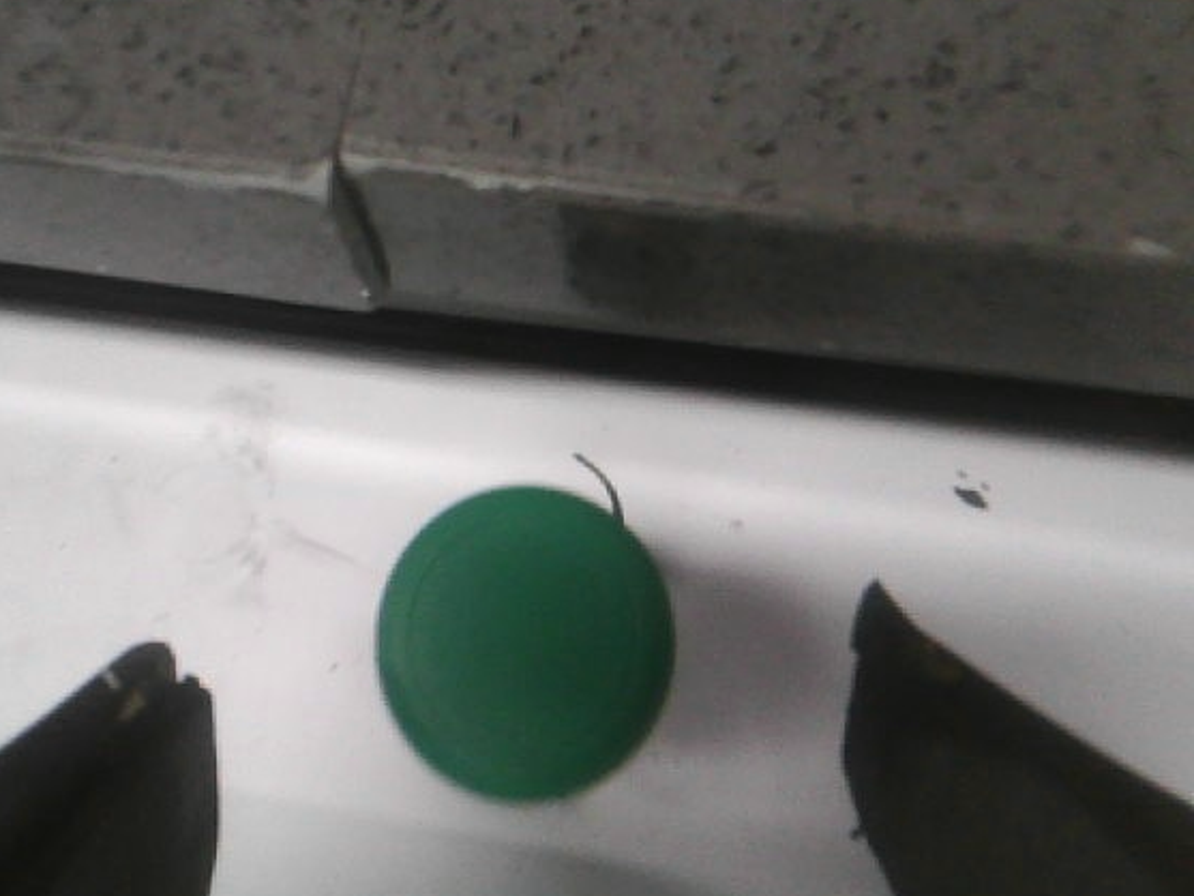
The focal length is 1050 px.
Determine whether the green cap is narrower than 6.1 centimetres. Return a boolean.

True

